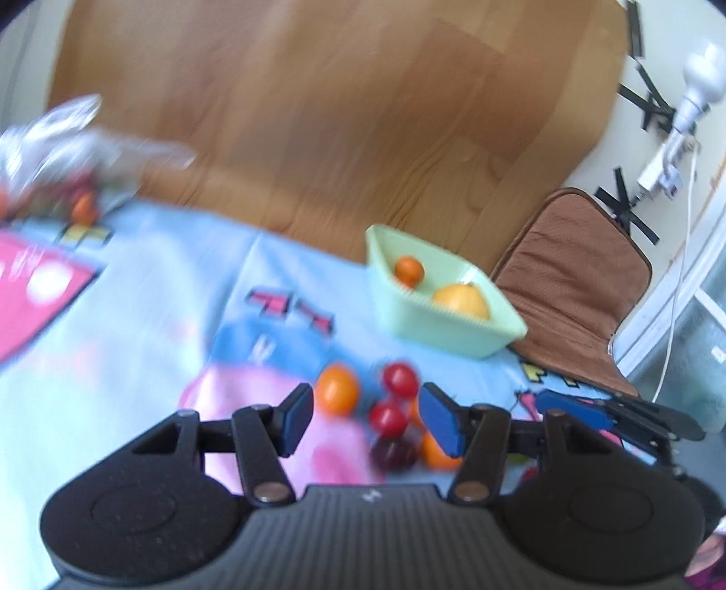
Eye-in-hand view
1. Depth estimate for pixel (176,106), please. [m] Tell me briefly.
In camera coordinates, pixel (176,106) has a depth of 0.302 metres.
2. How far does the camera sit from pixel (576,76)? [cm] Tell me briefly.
In this image, the depth of pixel (576,76) is roughly 29.2 centimetres.
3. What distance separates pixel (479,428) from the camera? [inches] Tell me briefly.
The range from the camera to pixel (479,428) is 3.3 inches.
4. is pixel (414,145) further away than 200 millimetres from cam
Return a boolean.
true
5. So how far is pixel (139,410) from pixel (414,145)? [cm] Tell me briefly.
The segment joining pixel (139,410) and pixel (414,145) has a length of 37.6 centimetres.
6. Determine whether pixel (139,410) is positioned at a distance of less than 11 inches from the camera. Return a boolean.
true
